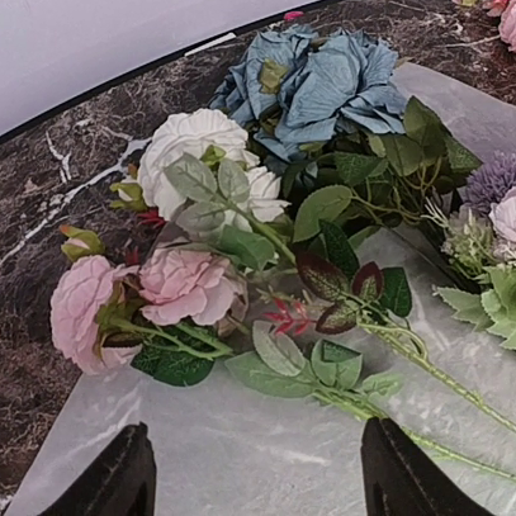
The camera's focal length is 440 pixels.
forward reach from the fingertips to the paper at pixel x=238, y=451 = 10.4 cm
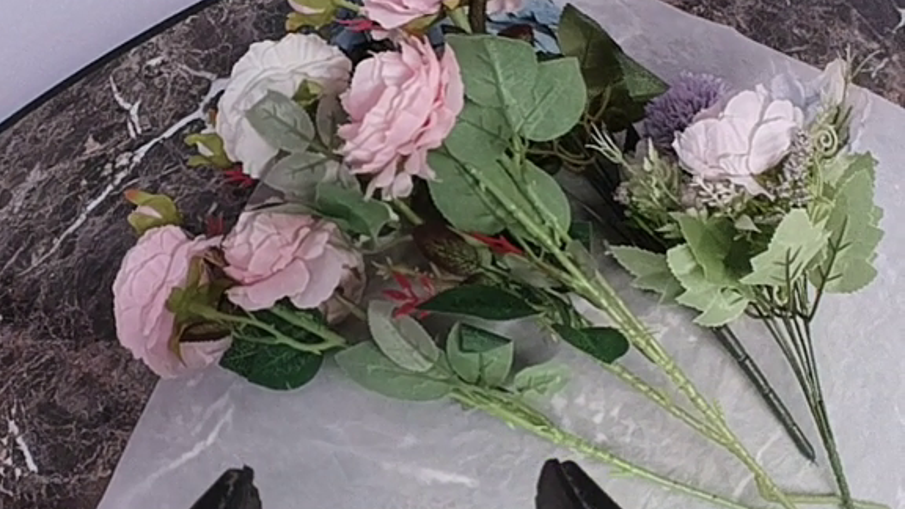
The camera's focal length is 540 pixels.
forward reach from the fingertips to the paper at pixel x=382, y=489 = 10.3 cm
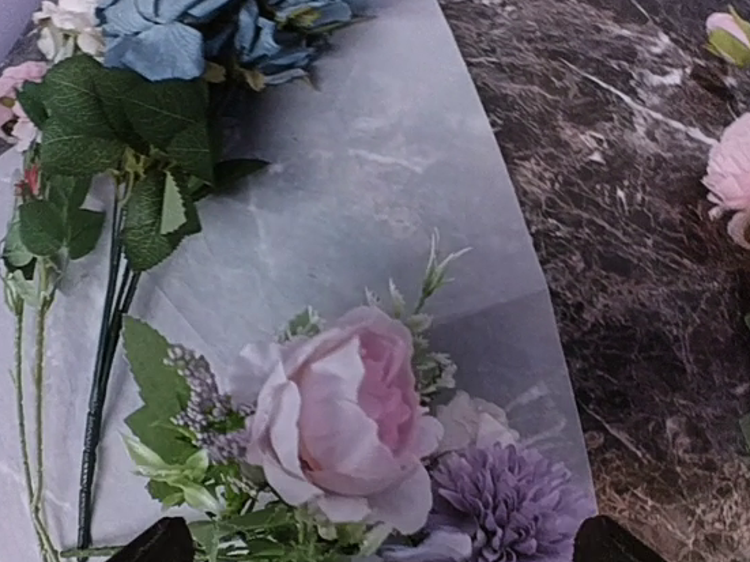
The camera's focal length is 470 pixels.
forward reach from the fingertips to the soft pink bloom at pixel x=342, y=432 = 2.3 cm
